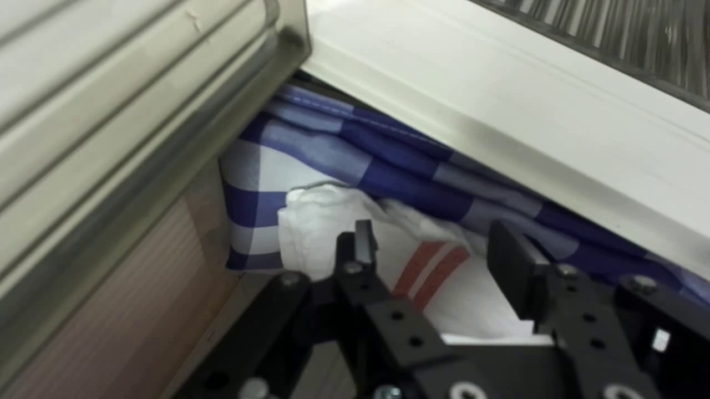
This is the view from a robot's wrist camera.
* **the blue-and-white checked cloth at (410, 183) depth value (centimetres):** 17.0
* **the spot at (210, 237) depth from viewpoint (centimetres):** 27.3
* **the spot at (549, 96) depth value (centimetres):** 15.6
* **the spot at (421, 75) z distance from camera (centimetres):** 15.2
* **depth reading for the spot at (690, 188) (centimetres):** 14.3
